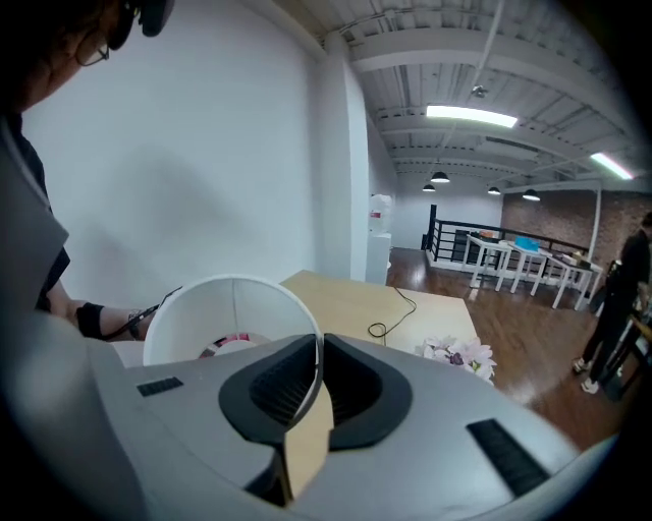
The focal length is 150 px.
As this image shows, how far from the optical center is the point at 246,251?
0.707 meters

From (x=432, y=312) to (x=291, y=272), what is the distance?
0.838m

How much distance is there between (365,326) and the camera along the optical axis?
1.827 feet

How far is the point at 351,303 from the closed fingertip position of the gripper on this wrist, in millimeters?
635

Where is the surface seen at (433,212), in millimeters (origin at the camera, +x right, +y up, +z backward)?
(2898, 1173, -3415)

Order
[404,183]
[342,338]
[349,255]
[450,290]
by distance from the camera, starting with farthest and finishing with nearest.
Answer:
[404,183] > [450,290] > [349,255] > [342,338]

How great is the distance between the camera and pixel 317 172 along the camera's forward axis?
3.608ft

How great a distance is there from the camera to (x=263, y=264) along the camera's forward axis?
2.659ft

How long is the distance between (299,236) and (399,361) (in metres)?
1.008

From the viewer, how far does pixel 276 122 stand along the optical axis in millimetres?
699

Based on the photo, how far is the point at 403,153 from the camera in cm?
381.6

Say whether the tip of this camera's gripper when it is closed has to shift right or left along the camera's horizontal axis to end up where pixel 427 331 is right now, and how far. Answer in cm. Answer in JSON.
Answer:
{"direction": "right", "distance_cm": 40.4}

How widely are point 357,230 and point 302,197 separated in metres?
0.551

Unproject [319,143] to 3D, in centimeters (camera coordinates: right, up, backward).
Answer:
(-2.4, 89.6, -105.5)

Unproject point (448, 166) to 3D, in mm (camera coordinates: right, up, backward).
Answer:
(4136, 2975, -3745)

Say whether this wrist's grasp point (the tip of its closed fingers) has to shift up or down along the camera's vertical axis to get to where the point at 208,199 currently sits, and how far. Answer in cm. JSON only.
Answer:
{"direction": "up", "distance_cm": 28.3}

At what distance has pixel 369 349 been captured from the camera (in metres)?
0.081

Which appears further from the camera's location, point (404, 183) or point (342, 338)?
point (404, 183)

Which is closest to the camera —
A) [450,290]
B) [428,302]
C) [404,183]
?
[428,302]

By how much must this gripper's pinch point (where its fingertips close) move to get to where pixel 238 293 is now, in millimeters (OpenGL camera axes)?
(-65, 21, -14)

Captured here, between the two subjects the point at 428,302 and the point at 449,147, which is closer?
the point at 428,302

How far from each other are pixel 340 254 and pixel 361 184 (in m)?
0.647

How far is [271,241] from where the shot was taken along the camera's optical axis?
838 mm

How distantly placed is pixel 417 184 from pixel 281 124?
17.782ft

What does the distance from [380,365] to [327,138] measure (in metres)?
1.361

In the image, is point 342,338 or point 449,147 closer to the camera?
point 342,338

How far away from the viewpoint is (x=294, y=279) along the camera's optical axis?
3.215 ft
